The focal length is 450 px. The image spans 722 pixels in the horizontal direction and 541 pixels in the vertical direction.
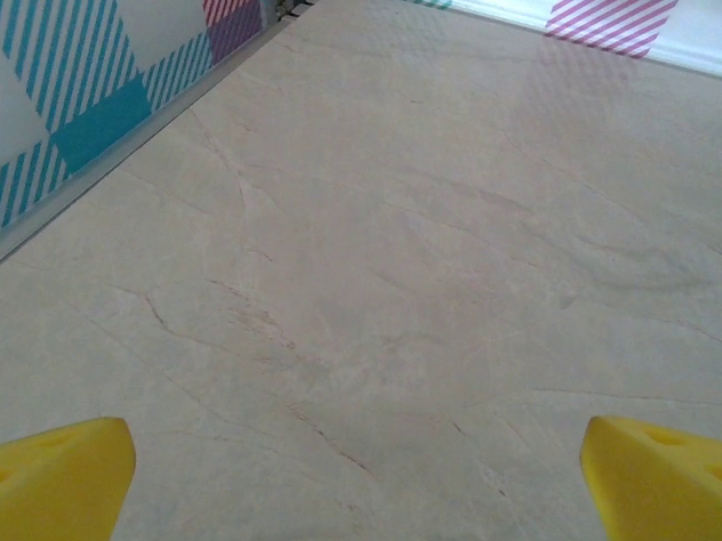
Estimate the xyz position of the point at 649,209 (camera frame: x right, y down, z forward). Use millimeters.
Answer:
(171, -36, 266)

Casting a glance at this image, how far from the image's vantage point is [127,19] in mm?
309

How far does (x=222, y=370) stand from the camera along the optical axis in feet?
0.61

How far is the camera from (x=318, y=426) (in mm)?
175

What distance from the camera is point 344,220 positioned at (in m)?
0.24

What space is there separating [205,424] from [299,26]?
1.093ft

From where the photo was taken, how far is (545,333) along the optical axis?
0.684 ft

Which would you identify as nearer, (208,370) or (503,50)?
(208,370)

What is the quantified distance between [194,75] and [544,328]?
0.35 meters

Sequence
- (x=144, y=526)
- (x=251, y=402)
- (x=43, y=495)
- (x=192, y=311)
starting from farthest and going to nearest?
(x=192, y=311) → (x=251, y=402) → (x=144, y=526) → (x=43, y=495)

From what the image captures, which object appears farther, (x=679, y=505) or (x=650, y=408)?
(x=650, y=408)

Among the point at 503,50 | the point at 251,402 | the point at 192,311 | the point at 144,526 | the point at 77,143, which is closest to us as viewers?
the point at 144,526

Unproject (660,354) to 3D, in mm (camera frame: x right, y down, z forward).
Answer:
(138, 39, 206)

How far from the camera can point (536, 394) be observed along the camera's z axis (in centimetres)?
19.0

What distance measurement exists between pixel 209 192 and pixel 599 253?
215 millimetres

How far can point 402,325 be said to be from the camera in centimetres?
20.5

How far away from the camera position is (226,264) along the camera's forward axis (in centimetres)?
21.9

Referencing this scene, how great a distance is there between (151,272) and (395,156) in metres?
0.16

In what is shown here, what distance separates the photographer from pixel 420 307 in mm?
212

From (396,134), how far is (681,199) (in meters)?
0.18

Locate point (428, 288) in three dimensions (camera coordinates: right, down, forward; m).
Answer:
(0.033, 0.009, 0.219)

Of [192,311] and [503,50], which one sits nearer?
[192,311]

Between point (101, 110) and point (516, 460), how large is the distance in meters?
0.34
